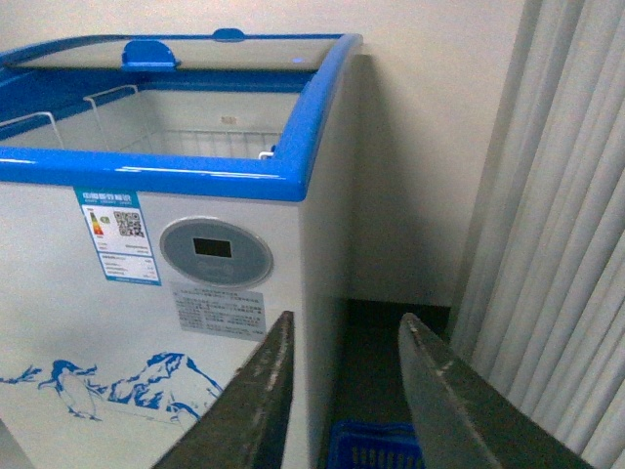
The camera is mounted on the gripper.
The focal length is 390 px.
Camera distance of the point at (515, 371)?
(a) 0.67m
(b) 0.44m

(a)

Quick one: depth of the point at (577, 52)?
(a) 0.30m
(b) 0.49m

(b)

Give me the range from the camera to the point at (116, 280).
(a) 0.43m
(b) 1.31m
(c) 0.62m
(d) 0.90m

(a)

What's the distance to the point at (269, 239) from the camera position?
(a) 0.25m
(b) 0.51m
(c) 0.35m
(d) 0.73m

(c)

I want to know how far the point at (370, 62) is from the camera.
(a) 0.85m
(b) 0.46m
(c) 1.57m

(a)

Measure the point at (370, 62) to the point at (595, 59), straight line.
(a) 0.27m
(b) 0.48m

(b)

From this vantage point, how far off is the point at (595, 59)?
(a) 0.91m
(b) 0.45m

(b)

